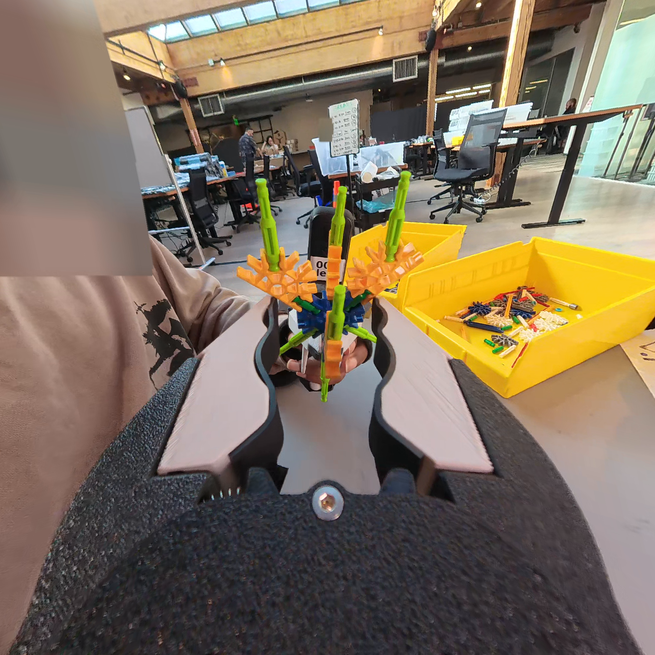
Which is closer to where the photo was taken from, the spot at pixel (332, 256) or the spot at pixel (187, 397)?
spot at pixel (187, 397)
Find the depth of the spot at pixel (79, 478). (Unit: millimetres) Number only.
222
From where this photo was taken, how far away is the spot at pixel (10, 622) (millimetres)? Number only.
173
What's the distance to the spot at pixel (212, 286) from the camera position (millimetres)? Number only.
473
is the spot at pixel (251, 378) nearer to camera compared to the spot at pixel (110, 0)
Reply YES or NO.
YES
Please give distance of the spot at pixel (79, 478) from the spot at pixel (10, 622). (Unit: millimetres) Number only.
80
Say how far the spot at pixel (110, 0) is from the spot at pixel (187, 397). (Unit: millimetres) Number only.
6245
